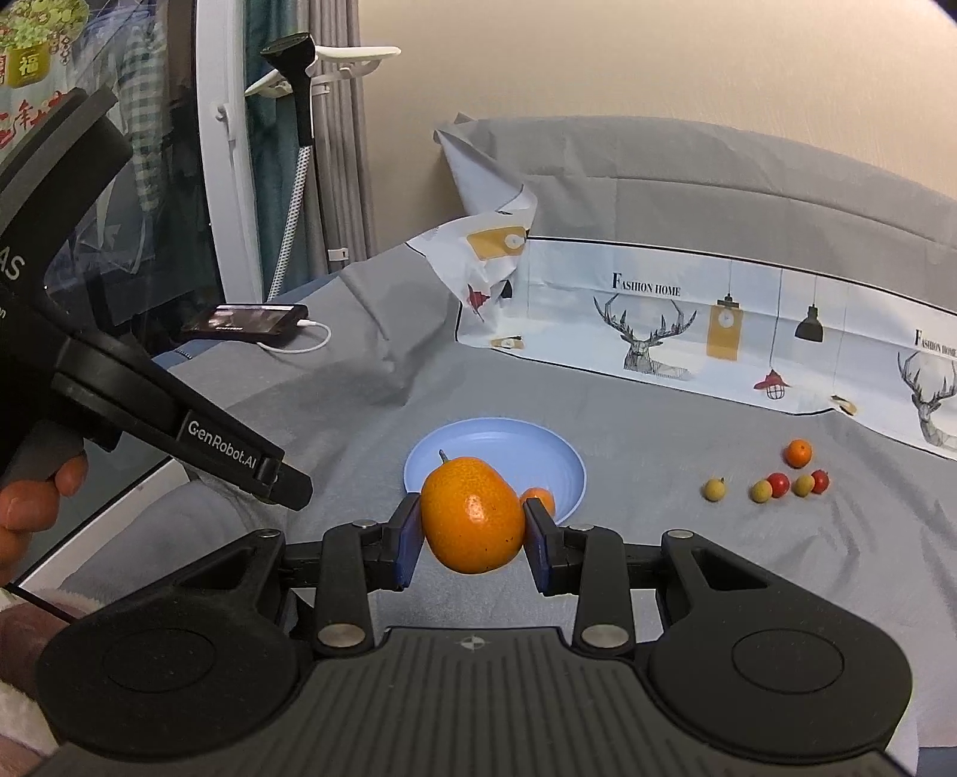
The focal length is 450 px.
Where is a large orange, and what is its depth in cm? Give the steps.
Location: (473, 519)
Edge pixels: (425, 537), (515, 494)
Size in the image = √((515 − 425)² + (537 − 494)²) = 100 px
Real size ≈ 2.9 cm
Depth = focal length × real size ÷ size in the image = 450 × 2.9 ÷ 100 = 13.1 cm
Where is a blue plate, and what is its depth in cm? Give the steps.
Location: (523, 452)
Edge pixels: (415, 445), (586, 482)
Size in the image = √((586 − 415)² + (482 − 445)²) = 175 px
Real size ≈ 19.7 cm
Depth = focal length × real size ÷ size in the image = 450 × 19.7 ÷ 175 = 50.7 cm
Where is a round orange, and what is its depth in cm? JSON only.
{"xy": [799, 452], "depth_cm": 47.4}
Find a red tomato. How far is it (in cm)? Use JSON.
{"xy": [779, 481], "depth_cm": 44.0}
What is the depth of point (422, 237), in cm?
73.1
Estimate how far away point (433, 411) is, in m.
0.627
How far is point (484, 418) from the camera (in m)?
0.556
